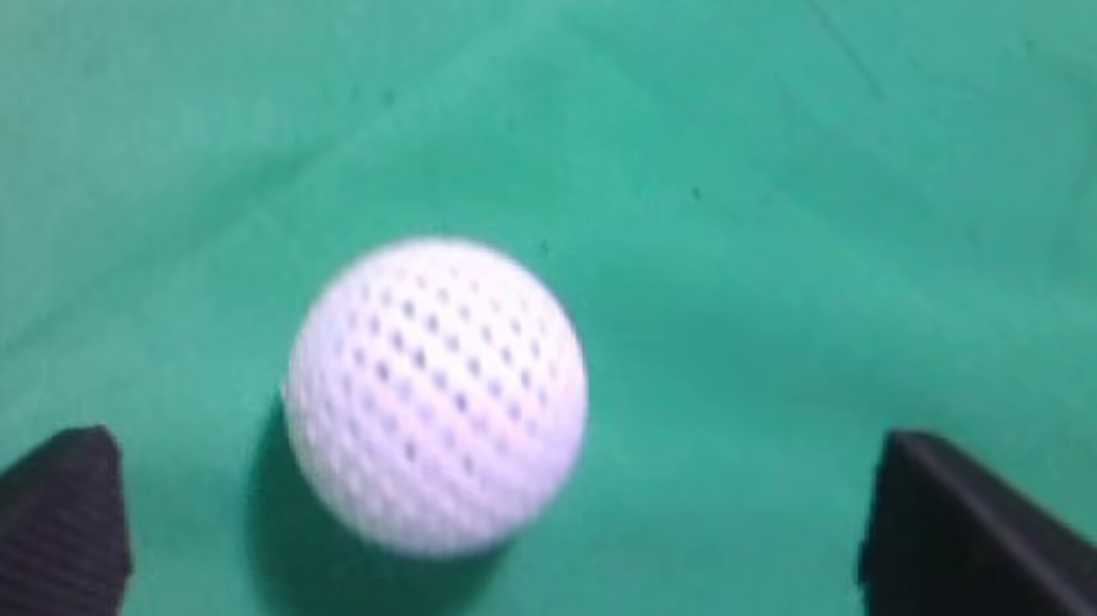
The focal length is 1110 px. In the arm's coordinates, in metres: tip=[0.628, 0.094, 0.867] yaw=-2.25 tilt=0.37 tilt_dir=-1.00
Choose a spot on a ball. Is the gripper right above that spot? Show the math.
Ball: at (436, 396)
Spot straight below the gripper: (493, 485)
Error right in the image ≈ -0.007 m
Error up in the image ≈ 0.011 m
Image right, in the arm's axes = (cos(yaw), sin(yaw)) = (cos(-2.25), sin(-2.25)) = (-0.628, -0.778)
Image up, in the arm's axes = (-sin(yaw), cos(yaw)) = (0.778, -0.628)
Move = error right · image right + error up · image up = -0.007 · (-0.628, -0.778) + 0.011 · (0.778, -0.628) = (0.013, -0.001) m
Target = tip + move = (0.628, 0.094) + (0.013, -0.001) = (0.641, 0.093) m
Length of the move = √(0.013² + (-0.001)²) = 0.013 m
Lined up (within 0.02 m)? 0.013 < 0.02, so yes
